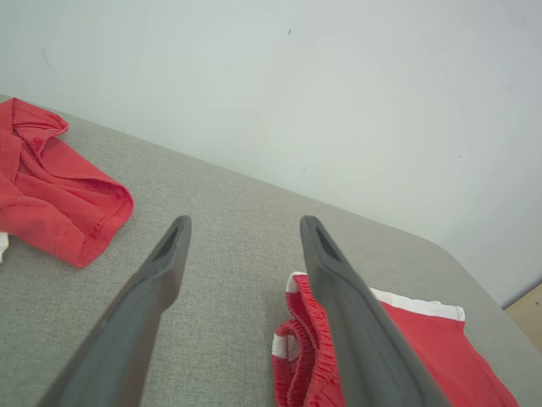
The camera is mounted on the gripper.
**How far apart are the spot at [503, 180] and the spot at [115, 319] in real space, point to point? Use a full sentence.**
The distance from the spot at [503, 180] to the spot at [115, 319] is 104.5 cm.

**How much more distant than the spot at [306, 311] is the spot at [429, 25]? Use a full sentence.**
Taking the spot at [306, 311] as the reference, the spot at [429, 25] is farther away by 33.9 cm.

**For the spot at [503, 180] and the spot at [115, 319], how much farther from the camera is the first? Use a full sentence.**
With the spot at [115, 319] set to zero depth, the spot at [503, 180] sits at 77.4 cm.

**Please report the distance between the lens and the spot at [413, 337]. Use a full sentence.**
In this image, the depth of the spot at [413, 337] is roughly 31.9 cm.

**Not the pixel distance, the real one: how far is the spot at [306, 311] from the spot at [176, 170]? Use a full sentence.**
Taking depth into account, the spot at [306, 311] and the spot at [176, 170] are 25.0 cm apart.

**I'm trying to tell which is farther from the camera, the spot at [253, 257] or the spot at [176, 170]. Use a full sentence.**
Depth comparison of the spot at [253, 257] and the spot at [176, 170]: the farther is the spot at [176, 170].

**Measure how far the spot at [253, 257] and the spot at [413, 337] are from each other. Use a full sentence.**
The straight-line distance between the spot at [253, 257] and the spot at [413, 337] is 19.7 cm.

